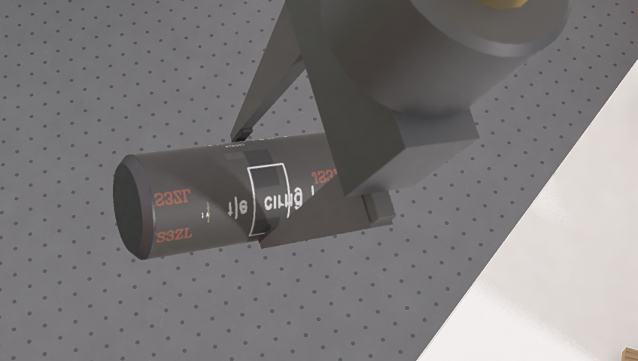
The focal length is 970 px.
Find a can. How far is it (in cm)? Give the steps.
Location: (215, 192)
Opposite edges: (218, 144), (233, 244)
Apparent size = √((233 − 218)² + (244 − 144)²) = 101 px
Real size ≈ 5.1 cm
Distance from the camera = focal length × real size / apparent size = 970 × 5.1 / 101 = 49.0 cm
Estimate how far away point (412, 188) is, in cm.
170.4
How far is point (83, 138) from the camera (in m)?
1.747
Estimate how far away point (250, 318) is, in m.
1.574
